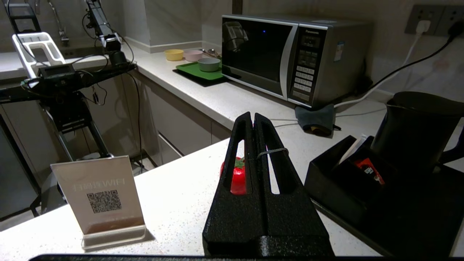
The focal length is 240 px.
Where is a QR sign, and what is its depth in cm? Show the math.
Pixel: (102, 195)
Edge pixels: (71, 209), (137, 192)
Apparent span = sqrt((137 - 71)^2 + (209 - 192)^2) = 68 px
Physical span: about 10.1 cm
Depth = focal length * physical span / apparent span = 240 * 10.1 / 68 = 35.6 cm
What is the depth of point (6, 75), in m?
1.182
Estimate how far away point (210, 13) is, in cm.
154.3
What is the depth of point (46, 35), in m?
1.098
